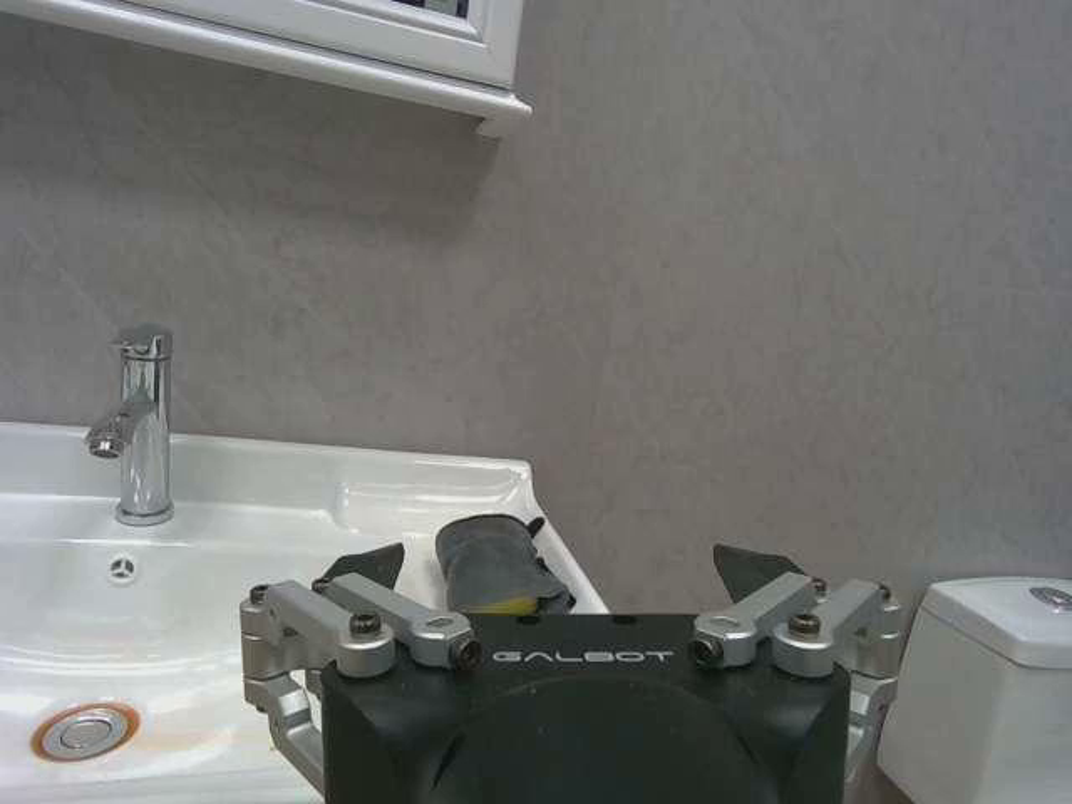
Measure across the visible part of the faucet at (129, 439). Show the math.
Actual span ≈ 19.4 cm
Edge pixels: (128, 329), (130, 525)
Span in the image = √((130 - 128)² + (525 - 329)²) = 196 px
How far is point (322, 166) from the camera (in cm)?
68.5
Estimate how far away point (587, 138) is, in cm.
74.9
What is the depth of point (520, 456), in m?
0.818
